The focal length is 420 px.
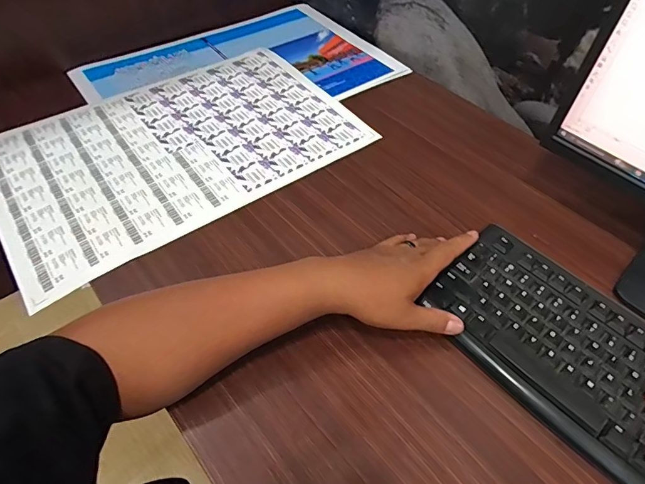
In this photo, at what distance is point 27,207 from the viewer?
0.531 metres

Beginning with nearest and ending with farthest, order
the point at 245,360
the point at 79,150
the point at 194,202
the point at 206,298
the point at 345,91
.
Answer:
the point at 206,298 < the point at 245,360 < the point at 194,202 < the point at 79,150 < the point at 345,91

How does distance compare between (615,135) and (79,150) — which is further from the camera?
(79,150)

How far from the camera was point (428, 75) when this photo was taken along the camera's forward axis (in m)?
0.753

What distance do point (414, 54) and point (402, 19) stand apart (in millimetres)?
60

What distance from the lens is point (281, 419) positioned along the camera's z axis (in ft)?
1.209

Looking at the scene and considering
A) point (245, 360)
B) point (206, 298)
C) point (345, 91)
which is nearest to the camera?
point (206, 298)

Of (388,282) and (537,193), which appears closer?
(388,282)

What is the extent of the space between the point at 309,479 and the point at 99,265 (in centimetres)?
31.6

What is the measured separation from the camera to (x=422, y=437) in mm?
360

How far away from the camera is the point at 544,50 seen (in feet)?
1.872

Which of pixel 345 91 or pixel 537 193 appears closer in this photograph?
pixel 537 193

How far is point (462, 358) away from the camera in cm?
40.3

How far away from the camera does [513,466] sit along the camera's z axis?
34.2cm

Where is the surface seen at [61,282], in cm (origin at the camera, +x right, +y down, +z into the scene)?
(-28.2, 4.4, 46.7)

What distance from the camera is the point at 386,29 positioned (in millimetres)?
768

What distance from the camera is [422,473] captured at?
0.342 meters

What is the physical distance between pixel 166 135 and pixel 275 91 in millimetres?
192

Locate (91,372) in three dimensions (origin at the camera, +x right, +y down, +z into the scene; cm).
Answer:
(-17.0, 9.7, 31.8)

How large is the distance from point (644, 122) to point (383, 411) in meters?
0.376

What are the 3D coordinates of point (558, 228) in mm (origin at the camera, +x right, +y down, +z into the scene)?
(316, -18, 552)

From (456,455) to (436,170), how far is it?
1.257ft

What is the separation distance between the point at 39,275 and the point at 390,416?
40.4cm
